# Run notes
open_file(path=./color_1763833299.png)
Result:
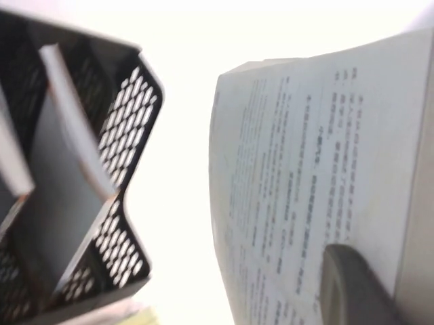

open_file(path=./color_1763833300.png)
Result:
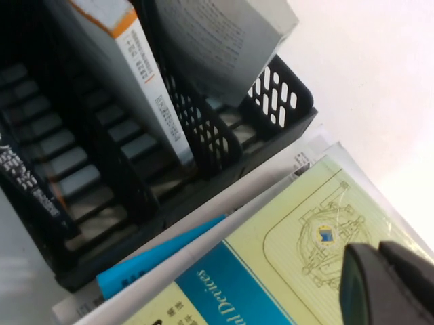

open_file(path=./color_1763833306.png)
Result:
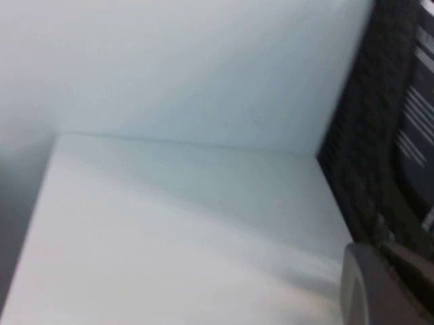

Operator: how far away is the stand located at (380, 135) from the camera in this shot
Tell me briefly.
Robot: 505 mm from the camera.
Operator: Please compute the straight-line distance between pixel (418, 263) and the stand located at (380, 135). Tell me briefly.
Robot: About 441 mm.
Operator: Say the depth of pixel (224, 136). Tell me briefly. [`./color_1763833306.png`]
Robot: Depth: 610 mm.
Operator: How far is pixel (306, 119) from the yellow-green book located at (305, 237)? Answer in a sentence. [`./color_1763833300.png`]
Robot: I'd say 129 mm.
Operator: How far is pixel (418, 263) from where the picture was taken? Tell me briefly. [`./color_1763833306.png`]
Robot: Around 97 mm.
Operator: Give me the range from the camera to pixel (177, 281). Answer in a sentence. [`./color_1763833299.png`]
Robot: I'd estimate 765 mm.
